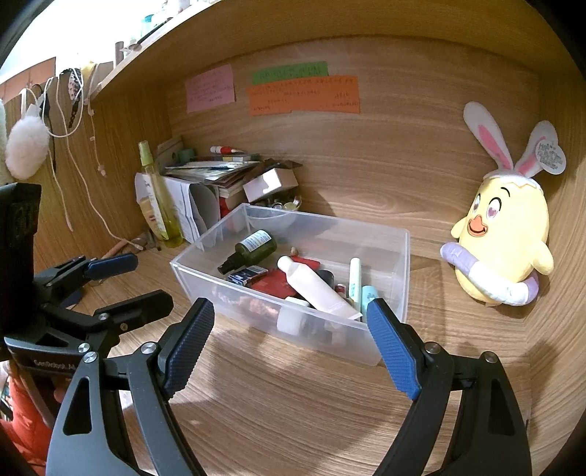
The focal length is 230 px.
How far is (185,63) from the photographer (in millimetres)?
278

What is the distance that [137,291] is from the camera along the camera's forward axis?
0.32m

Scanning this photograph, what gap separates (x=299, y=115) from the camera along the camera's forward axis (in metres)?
0.35

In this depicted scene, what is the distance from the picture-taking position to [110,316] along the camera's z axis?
3.57 inches

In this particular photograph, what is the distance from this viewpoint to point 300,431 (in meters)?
0.15

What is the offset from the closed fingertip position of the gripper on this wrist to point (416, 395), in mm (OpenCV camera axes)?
(41, 15, -76)

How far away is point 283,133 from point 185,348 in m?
0.39

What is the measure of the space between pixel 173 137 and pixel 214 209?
0.837 feet

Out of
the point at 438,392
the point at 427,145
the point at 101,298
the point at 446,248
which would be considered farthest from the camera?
the point at 101,298

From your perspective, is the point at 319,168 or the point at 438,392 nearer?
the point at 438,392

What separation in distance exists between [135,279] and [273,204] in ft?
0.96

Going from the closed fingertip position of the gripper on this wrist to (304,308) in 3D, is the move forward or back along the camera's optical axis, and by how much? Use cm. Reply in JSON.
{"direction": "forward", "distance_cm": 5.6}

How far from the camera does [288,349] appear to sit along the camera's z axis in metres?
0.23

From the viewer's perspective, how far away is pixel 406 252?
0.23 meters

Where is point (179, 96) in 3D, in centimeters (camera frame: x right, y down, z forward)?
(-26.7, -35.9, 41.9)

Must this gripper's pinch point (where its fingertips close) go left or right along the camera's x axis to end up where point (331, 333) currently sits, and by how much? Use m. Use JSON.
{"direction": "right", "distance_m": 0.038}

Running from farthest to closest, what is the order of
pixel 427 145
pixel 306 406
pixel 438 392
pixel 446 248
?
pixel 427 145 > pixel 446 248 > pixel 306 406 > pixel 438 392

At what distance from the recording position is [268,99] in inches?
13.88

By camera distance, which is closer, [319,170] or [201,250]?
[201,250]

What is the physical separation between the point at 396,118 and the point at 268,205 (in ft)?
0.85

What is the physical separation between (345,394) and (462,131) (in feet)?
1.25

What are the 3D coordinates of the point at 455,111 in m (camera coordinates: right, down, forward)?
(0.248, -0.195, 0.223)

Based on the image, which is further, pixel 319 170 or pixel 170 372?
pixel 319 170

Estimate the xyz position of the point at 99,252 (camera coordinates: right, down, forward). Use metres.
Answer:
(-0.432, 0.021, 0.383)

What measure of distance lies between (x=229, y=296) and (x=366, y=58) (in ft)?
1.25

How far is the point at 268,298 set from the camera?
0.20m

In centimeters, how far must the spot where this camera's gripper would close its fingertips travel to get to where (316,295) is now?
12.1
